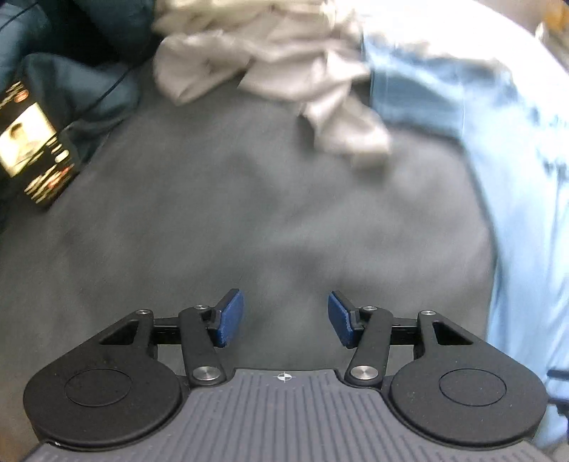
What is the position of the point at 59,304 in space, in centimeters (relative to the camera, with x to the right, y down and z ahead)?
(-20.8, 6.2, 17.5)

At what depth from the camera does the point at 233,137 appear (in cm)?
23.7

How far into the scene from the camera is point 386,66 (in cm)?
27.0

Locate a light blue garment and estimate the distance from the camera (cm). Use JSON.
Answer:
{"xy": [497, 160], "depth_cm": 23.3}

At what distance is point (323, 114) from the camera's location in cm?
23.4

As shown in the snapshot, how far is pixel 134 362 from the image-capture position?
0.198ft

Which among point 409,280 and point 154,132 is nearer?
point 409,280

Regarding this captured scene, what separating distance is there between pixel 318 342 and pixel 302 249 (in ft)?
0.218

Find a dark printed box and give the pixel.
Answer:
[31,142]

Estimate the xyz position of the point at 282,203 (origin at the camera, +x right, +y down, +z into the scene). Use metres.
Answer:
(-0.003, -0.026, 0.209)

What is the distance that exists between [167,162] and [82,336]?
175mm

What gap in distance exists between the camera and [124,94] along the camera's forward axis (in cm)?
24.4

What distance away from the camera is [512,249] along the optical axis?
0.624 ft

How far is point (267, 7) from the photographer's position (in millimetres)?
267

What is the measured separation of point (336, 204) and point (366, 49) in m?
0.242

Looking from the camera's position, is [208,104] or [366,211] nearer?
[366,211]

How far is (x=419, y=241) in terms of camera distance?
0.196 m

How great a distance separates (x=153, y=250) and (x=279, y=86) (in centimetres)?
20.9

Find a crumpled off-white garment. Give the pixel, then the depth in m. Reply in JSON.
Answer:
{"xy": [270, 60], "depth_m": 0.259}

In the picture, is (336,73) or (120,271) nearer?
(120,271)
